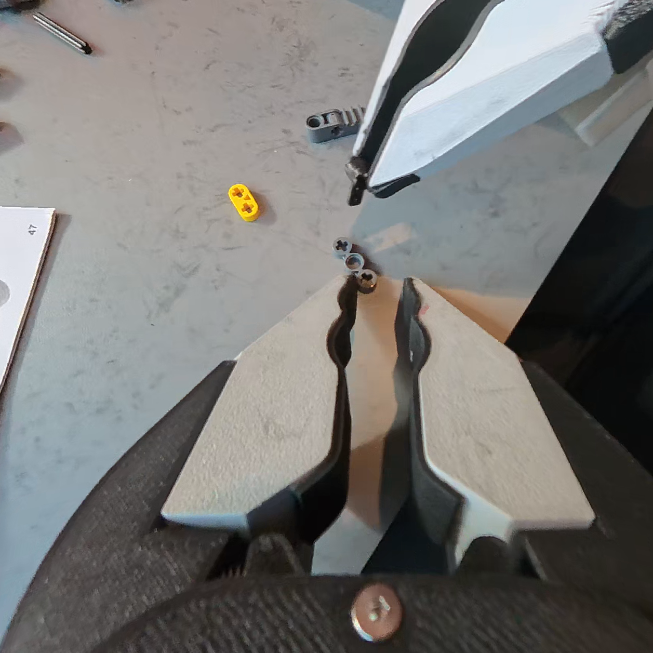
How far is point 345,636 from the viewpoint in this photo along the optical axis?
48 millimetres

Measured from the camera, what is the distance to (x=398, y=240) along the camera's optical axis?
158mm

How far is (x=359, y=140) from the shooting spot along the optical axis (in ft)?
0.408

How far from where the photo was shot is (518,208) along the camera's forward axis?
0.156 m

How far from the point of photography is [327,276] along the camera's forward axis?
0.157 metres

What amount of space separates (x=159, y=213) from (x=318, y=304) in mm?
92

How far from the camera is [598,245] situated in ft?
0.752

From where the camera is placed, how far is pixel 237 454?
7.7 centimetres

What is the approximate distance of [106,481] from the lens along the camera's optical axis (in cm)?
7.5

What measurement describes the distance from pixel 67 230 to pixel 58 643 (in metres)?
0.156

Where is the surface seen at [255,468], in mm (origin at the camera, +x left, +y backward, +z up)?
(11, -74, -24)

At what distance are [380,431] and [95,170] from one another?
0.153 meters

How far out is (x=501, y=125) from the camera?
9.5 centimetres

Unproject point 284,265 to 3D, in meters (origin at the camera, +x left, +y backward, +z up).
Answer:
(0.014, -0.161, 0.023)

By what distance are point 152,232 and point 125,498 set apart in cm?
12.2

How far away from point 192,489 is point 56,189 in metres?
0.159

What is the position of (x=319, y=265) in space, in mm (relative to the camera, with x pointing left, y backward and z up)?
(1, -159, 23)
